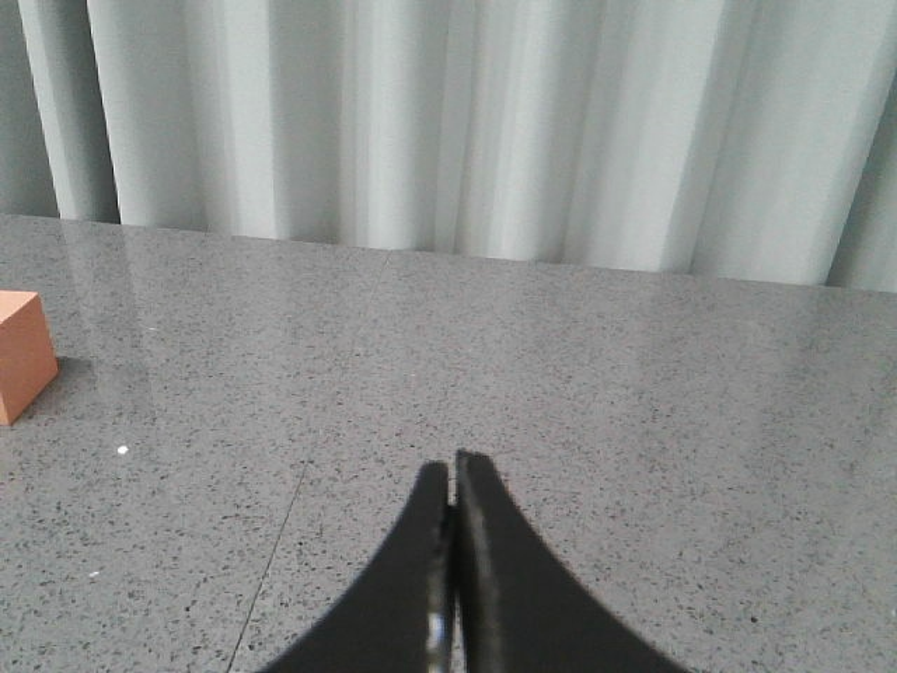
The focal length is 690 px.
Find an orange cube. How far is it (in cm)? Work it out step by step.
Pixel: (30, 368)
Edge pixels: (28, 292), (28, 403)
Apparent size = 403 - 292 = 111 px
Real size ~ 7.0 cm
Depth = focal length * real size / apparent size = 690 * 7.0 / 111 = 43.5 cm
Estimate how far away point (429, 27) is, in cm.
61.9
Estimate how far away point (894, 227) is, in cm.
69.5
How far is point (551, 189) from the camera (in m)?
0.685
